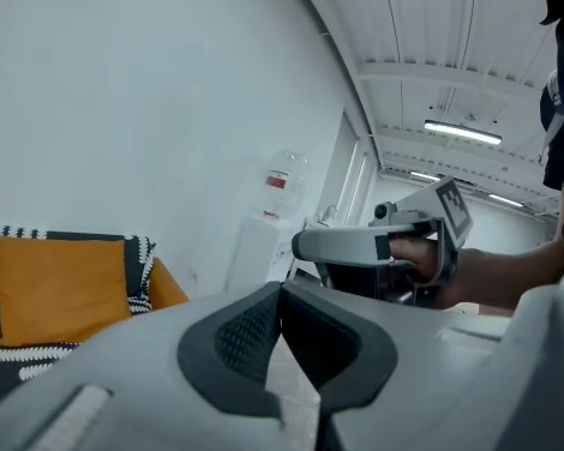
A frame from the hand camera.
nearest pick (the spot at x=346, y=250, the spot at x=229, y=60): The spot at x=346, y=250.
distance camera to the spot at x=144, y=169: 0.688 m.
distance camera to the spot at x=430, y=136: 2.666 m.
